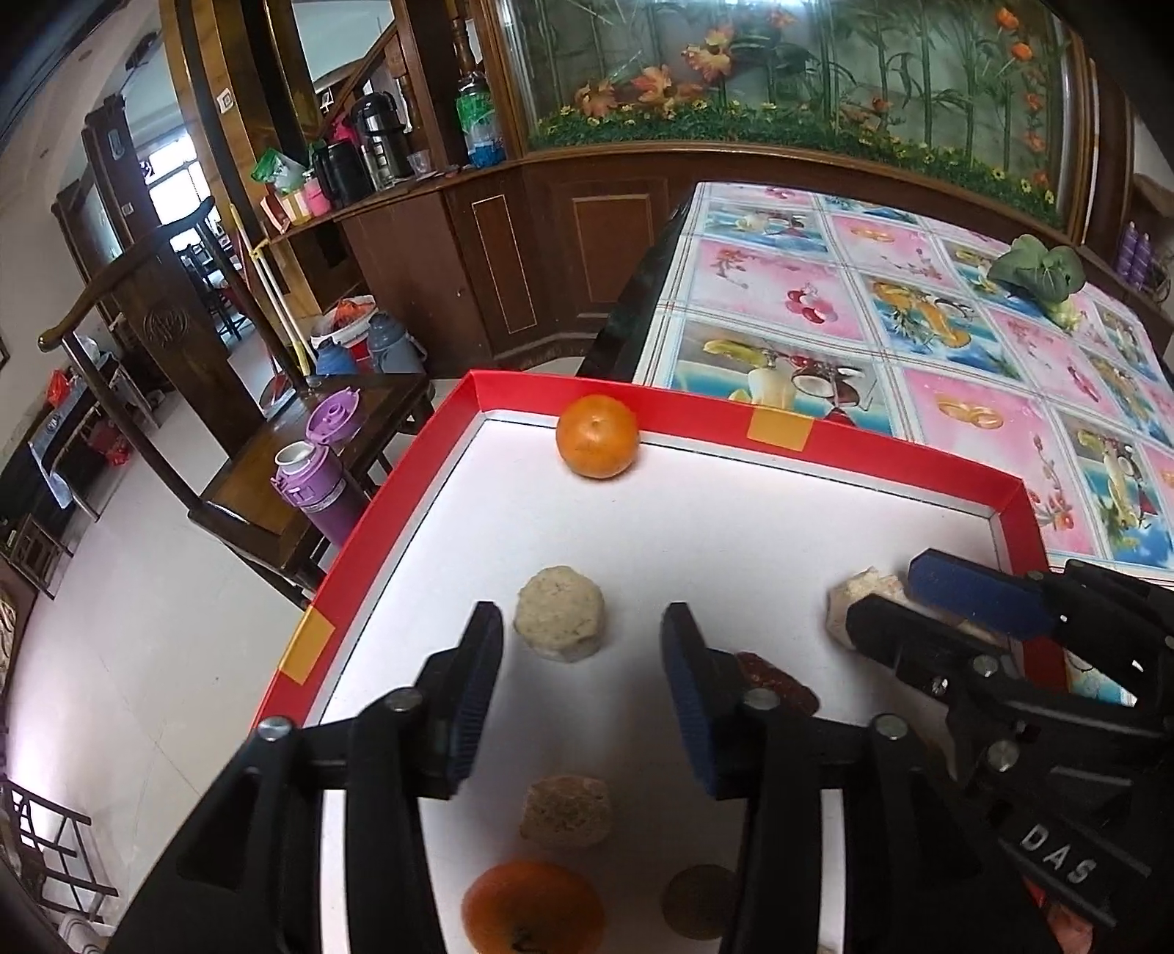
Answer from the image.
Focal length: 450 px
Quick check: is the orange fruit at (596, 435) less than 0.016 m wide?
No.
Please state how far the red-rimmed white tray at (743, 511) has to travel left/right, up/down and forward/back, in directions relative to the camera, to get to the orange fruit at (596, 435). (Unit: m) A rough figure will do.
Left by 0.06 m, then up by 0.03 m, then back by 0.00 m.
